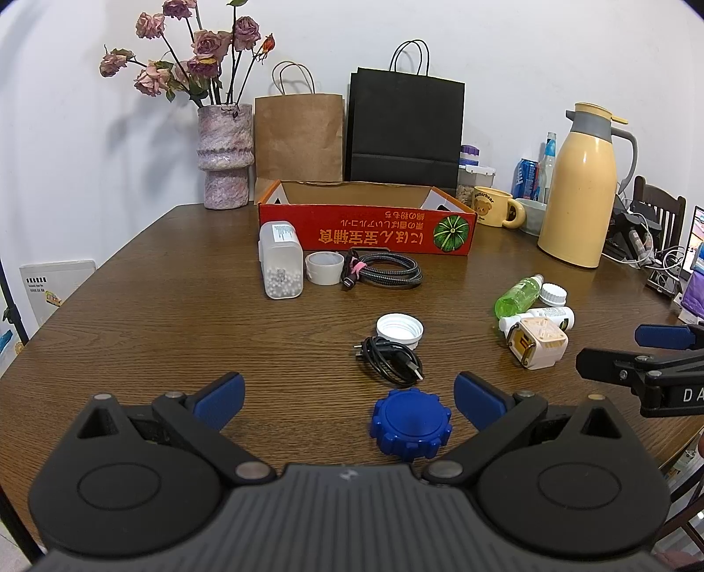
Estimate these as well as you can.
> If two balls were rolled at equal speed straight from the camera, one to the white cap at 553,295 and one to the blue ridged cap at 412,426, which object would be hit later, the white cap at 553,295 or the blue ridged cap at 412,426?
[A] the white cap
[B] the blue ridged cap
A
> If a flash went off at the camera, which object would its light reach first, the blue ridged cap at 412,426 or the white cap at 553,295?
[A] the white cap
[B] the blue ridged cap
B
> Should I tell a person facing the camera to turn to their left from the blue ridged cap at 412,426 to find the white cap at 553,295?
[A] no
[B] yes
B
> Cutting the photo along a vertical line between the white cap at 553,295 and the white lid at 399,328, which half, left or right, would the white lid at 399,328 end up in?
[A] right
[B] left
B
